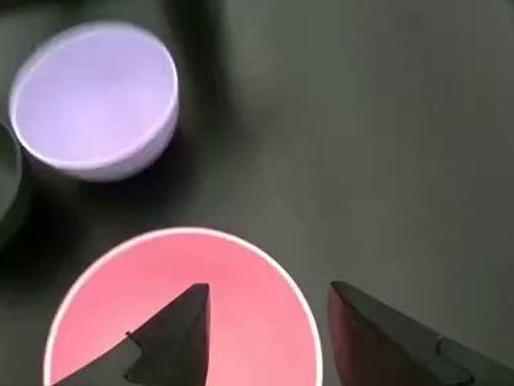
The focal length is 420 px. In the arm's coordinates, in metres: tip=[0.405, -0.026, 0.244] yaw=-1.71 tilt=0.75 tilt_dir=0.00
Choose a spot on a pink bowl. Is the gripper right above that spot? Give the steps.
Pink bowl: at (267, 368)
Spot straight below the gripper: (278, 361)
Gap right in the image ≈ -0.009 m
Gap up in the image ≈ -0.003 m
Image right, in the arm's axes = (cos(yaw), sin(yaw)) = (cos(-1.71), sin(-1.71)) = (-0.139, -0.990)
Image up, in the arm's axes = (-sin(yaw), cos(yaw)) = (0.990, -0.139)
Move = gap right · image right + gap up · image up = -0.009 · (-0.139, -0.990) + (-0.003) · (0.990, -0.139) = (-0.002, 0.009) m
Goal = tip + move = (0.405, -0.026) + (-0.002, 0.009) = (0.403, -0.017) m
Length of the move = √((-0.002)² + 0.009²) = 0.009 m
Lined up (within 0.02 m)? 0.009 < 0.02, so yes
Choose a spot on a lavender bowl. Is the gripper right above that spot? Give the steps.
Lavender bowl: at (96, 88)
Spot straight below the gripper: (278, 361)
Gap right in the image ≈ -0.164 m
Gap up in the image ≈ 0.255 m
Image right, in the arm's axes = (cos(yaw), sin(yaw)) = (cos(-1.71), sin(-1.71)) = (-0.139, -0.990)
Image up, in the arm's axes = (-sin(yaw), cos(yaw)) = (0.990, -0.139)
Move = gap right · image right + gap up · image up = -0.164 · (-0.139, -0.990) + 0.255 · (0.990, -0.139) = (0.275, 0.127) m
Goal = tip + move = (0.405, -0.026) + (0.275, 0.127) = (0.680, 0.101) m
Length of the move = √(0.275² + 0.127²) = 0.303 m
Lined up (within 0.02 m)? 0.303 ≥ 0.02, so no
